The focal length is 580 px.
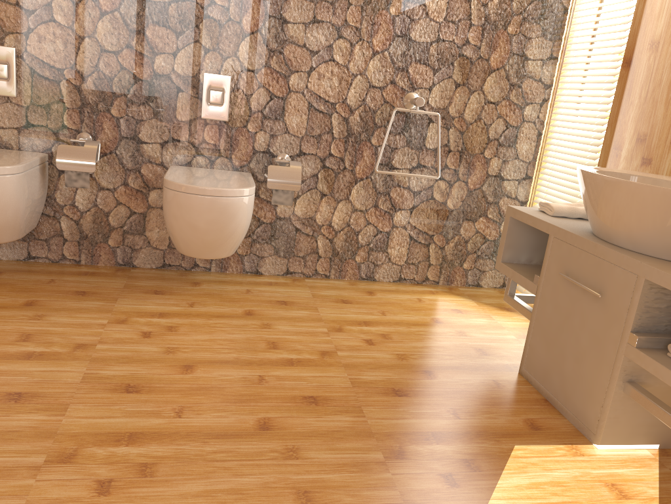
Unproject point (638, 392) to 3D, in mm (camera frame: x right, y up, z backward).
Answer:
(841, -388, -1612)

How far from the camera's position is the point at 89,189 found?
2616mm

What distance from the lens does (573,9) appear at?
9.24ft

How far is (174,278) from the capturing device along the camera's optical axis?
2.70 m

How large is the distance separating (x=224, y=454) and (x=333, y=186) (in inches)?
63.5

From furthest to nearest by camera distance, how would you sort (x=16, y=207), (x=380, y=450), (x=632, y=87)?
(x=632, y=87) > (x=16, y=207) > (x=380, y=450)

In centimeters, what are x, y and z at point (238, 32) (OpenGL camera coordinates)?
(-43, 96, -256)

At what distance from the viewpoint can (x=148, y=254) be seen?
275 centimetres

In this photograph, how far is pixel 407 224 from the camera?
9.71ft

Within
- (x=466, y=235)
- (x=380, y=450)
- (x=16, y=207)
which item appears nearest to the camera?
(x=380, y=450)

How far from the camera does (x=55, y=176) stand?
2574mm

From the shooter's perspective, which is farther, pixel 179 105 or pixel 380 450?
pixel 179 105

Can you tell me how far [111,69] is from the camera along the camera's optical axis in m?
2.50

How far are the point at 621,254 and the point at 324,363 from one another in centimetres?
101

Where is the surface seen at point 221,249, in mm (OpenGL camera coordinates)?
(-475, 12, -2427)

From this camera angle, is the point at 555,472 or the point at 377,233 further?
the point at 377,233

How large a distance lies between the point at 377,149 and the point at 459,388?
1296 mm

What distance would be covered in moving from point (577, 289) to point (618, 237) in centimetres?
21

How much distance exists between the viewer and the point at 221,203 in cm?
225

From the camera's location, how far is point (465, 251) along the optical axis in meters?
3.06

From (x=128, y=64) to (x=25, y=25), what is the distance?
1.37 feet

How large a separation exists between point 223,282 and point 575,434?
5.37ft
